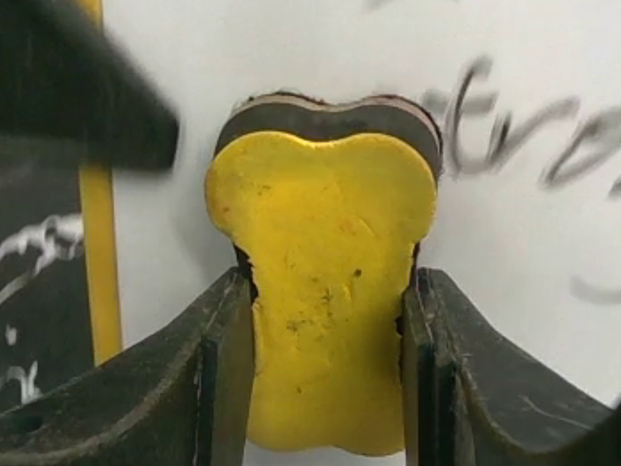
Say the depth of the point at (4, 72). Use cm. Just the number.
12.5
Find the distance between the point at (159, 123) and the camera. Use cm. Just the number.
13.4
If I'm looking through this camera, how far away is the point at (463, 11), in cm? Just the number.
12.5
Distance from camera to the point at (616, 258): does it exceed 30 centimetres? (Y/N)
N
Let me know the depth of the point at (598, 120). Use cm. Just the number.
13.3
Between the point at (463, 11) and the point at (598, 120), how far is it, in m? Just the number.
0.032
